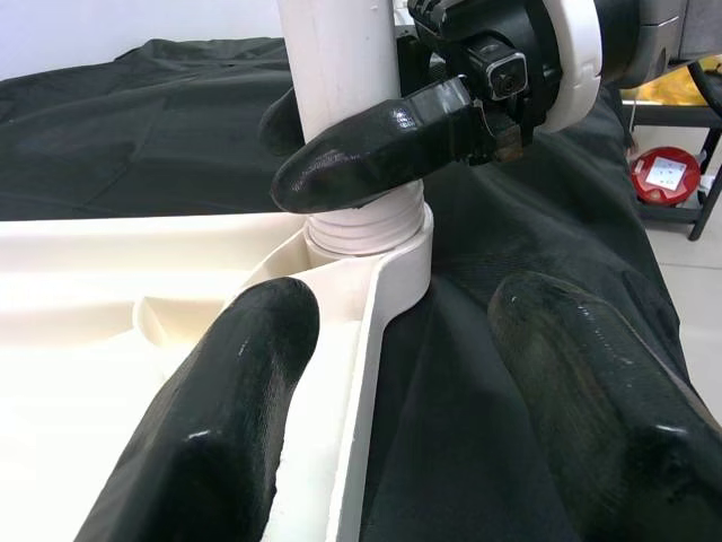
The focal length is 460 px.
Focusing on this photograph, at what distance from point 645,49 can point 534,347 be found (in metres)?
0.121

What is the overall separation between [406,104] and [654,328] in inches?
5.10

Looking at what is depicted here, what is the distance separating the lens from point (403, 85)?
16.9cm

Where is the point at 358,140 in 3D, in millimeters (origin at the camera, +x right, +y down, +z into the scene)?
(-2, -39, 138)

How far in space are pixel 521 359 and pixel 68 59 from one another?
24.76 inches

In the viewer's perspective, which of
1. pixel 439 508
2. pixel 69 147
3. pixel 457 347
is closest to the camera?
pixel 439 508

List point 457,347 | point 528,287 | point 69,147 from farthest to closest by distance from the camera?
1. point 69,147
2. point 457,347
3. point 528,287

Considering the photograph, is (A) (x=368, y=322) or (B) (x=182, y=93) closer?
(A) (x=368, y=322)

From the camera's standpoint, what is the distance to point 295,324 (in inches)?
3.33

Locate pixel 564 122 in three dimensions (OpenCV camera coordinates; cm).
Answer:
(6.6, -5.0, 15.3)

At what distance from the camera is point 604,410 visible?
61 mm

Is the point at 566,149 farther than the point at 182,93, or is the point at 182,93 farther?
the point at 182,93

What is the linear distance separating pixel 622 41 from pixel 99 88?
47.1 centimetres

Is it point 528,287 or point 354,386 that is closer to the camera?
point 528,287

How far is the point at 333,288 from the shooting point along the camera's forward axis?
7.01 inches

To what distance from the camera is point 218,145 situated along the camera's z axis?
32.2 centimetres

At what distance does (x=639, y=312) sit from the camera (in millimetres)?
182

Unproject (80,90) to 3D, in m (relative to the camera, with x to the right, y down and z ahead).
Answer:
(-0.275, -0.175, 0.439)

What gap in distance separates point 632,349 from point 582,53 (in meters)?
0.106

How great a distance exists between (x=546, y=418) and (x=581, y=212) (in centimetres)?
18.1

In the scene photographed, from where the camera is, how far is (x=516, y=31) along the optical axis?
0.442 ft

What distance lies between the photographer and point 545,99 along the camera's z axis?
14.5cm

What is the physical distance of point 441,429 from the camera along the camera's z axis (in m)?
0.150
